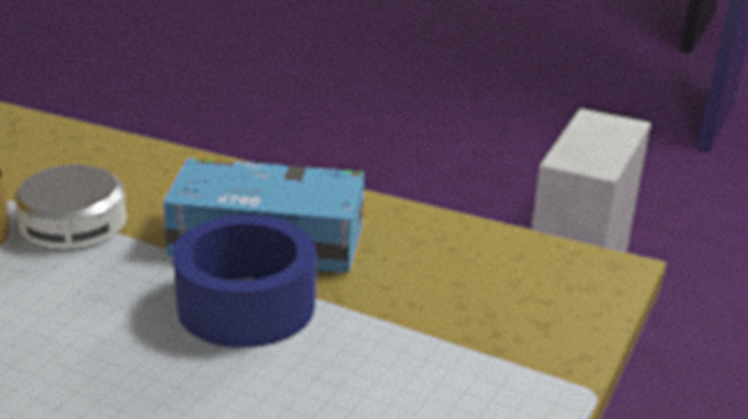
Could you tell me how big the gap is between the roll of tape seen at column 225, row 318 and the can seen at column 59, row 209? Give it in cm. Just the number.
9.2
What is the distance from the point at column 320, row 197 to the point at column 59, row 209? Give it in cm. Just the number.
20.2
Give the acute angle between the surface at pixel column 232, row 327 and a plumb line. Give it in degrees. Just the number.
0
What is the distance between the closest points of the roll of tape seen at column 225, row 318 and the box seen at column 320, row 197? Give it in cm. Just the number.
0.6
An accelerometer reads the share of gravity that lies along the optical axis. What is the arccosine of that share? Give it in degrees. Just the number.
60
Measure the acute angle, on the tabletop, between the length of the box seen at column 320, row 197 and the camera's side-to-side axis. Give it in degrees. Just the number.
7
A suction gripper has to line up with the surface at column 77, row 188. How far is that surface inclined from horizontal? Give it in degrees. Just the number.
0
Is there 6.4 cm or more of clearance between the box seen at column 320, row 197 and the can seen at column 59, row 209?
No.
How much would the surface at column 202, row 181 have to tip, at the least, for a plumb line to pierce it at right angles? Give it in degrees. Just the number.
0
